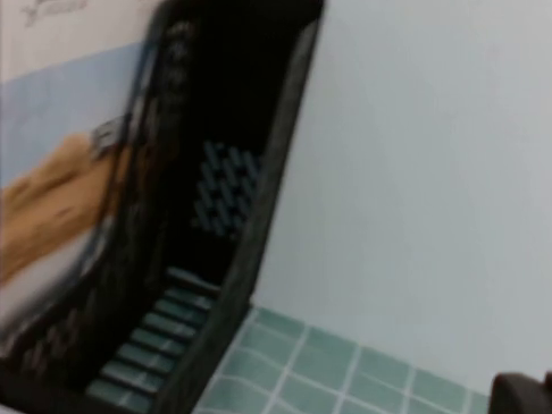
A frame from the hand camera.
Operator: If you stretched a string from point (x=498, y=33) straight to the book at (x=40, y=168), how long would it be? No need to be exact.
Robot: 30 cm
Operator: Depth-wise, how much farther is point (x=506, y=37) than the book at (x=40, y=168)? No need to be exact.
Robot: 9 cm
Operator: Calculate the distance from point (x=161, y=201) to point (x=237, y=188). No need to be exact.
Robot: 7 cm
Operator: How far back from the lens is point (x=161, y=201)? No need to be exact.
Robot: 52 cm
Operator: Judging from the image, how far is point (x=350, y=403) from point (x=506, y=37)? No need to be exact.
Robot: 29 cm
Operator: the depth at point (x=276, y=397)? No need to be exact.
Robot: 51 cm
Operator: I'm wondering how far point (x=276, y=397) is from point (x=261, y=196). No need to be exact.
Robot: 16 cm
